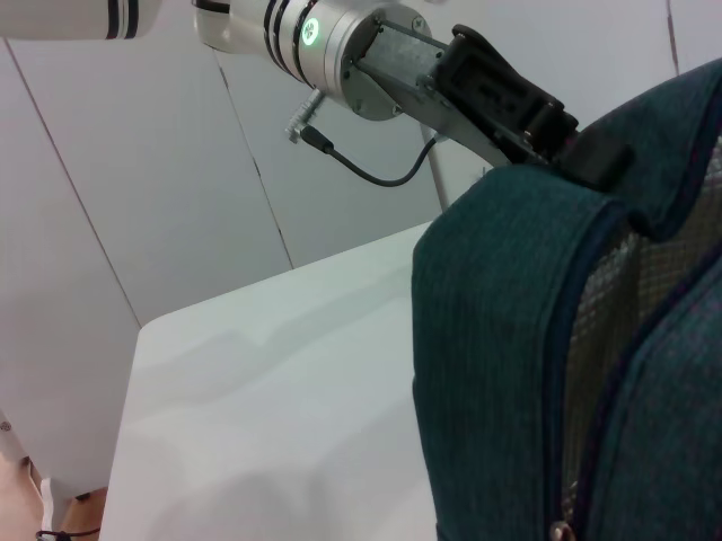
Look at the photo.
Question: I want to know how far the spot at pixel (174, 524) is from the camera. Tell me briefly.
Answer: Looks like 1.3 ft.

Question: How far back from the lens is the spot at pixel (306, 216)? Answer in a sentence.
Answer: The camera is 4.7 ft from the spot at pixel (306, 216).

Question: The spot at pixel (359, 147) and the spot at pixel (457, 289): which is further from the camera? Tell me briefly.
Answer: The spot at pixel (359, 147), by depth.

